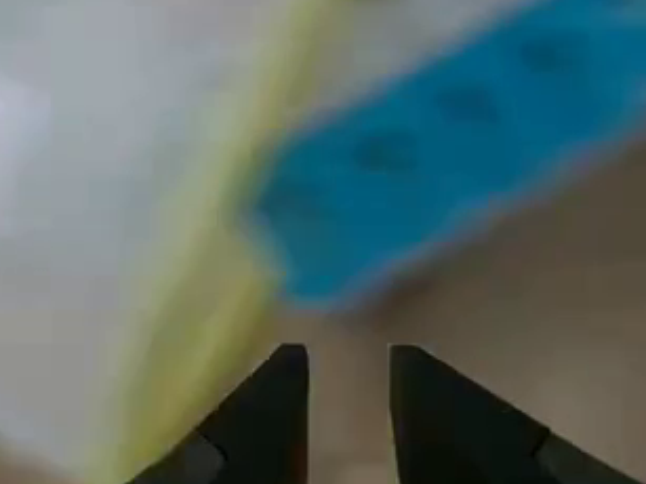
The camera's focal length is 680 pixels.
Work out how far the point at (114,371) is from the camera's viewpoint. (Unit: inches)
About 8.5 inches.
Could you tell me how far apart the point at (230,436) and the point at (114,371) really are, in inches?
About 6.2 inches.
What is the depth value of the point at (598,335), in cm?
About 19.2 centimetres.
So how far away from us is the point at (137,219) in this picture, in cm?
About 23.5 centimetres.
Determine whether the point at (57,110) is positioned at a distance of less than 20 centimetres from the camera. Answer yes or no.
No.
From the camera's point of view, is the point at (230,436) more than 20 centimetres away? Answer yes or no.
No.
